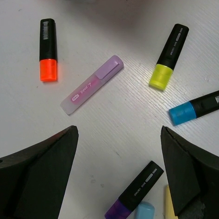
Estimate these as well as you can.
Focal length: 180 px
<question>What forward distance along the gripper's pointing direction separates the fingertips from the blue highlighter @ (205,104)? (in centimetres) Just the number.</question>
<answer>9</answer>
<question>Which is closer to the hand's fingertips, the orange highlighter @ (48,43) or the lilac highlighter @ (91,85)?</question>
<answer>lilac highlighter</answer>
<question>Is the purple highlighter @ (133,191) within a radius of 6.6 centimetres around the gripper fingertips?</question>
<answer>no</answer>
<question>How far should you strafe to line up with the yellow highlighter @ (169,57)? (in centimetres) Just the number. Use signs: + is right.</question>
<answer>7</answer>
